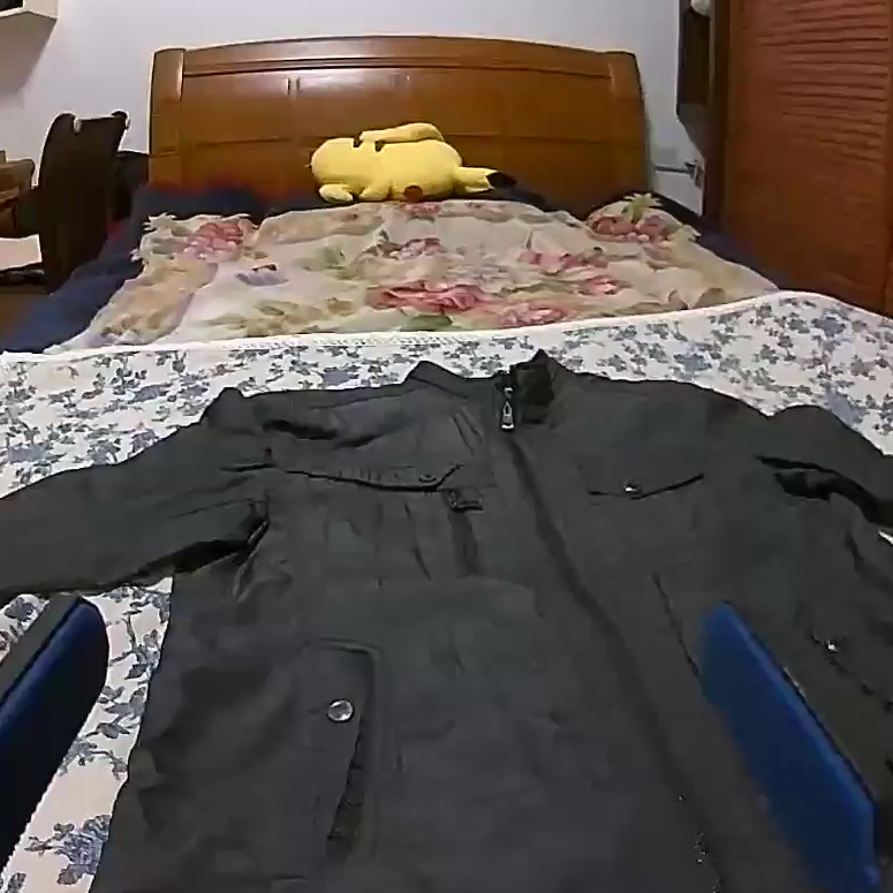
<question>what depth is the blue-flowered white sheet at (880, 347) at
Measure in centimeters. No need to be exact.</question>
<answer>78 cm</answer>
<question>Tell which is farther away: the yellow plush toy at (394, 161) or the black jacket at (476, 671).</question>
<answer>the yellow plush toy</answer>
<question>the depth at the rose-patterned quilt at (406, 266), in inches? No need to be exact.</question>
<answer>54 in</answer>
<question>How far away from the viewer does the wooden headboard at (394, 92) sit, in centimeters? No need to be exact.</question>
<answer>185 cm</answer>
